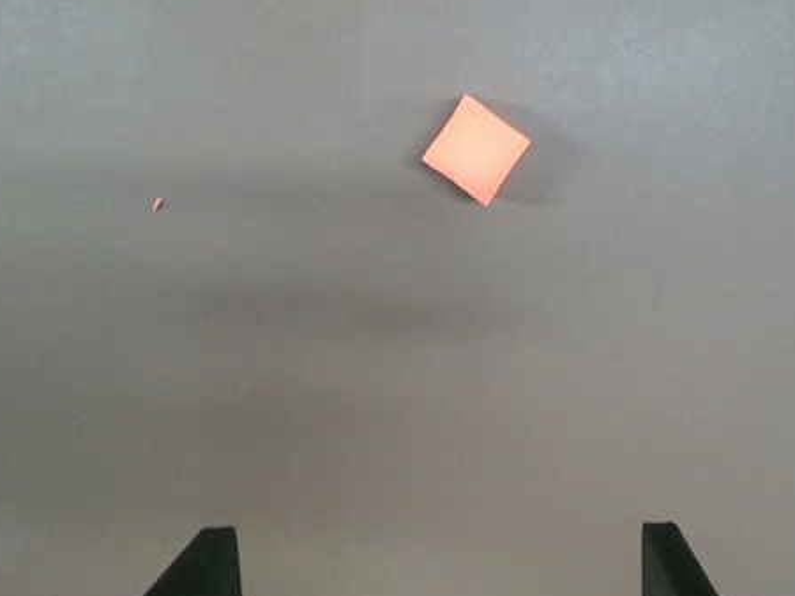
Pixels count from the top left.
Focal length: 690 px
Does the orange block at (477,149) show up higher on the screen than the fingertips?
Yes.
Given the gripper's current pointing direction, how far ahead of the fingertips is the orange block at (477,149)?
37.6 centimetres along the approach axis.
